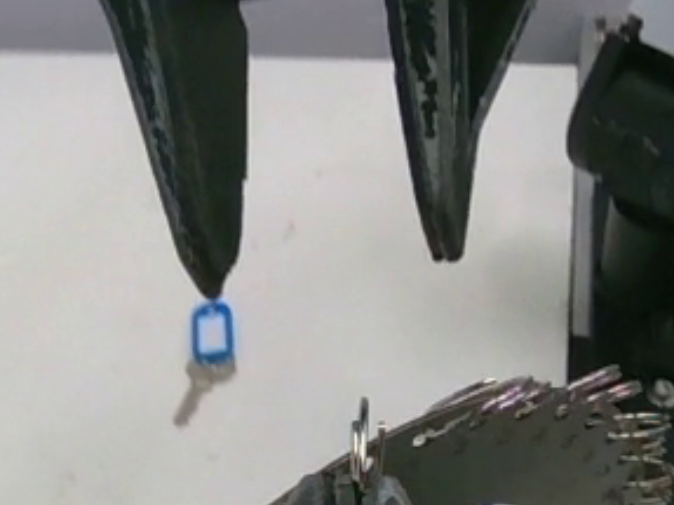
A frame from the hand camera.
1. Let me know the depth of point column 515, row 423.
Around 178 millimetres.
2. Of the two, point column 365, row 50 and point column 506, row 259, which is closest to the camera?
Point column 506, row 259.
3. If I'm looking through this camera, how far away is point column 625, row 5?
Around 772 millimetres.
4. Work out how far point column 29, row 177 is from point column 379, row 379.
Around 301 millimetres.
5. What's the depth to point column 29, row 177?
Around 686 millimetres.
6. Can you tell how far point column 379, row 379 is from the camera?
Around 518 millimetres.
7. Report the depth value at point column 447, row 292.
Around 564 millimetres.
